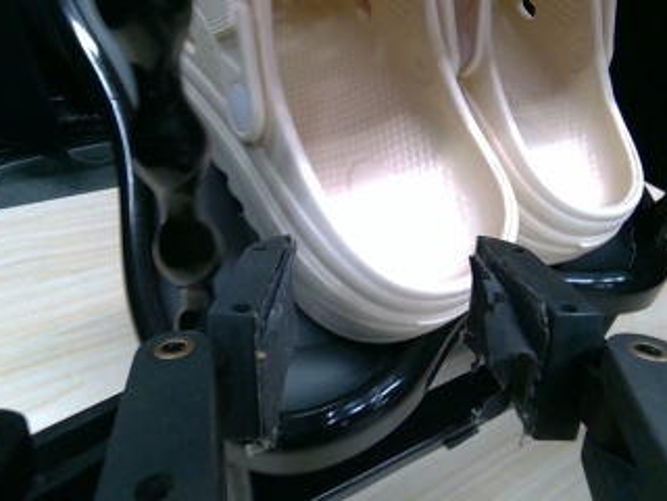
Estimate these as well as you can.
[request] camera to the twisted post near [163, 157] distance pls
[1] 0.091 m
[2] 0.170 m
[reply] [1] 0.091 m
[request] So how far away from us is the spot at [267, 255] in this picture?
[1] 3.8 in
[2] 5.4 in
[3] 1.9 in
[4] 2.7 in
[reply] [1] 3.8 in
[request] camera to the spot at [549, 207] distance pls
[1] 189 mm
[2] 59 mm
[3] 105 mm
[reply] [1] 189 mm
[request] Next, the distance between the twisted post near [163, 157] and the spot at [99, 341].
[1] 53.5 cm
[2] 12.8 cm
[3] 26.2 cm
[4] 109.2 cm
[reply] [3] 26.2 cm
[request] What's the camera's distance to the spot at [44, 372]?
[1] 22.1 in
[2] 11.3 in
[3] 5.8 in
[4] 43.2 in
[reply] [2] 11.3 in
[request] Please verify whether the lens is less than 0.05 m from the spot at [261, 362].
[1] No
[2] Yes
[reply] [1] No
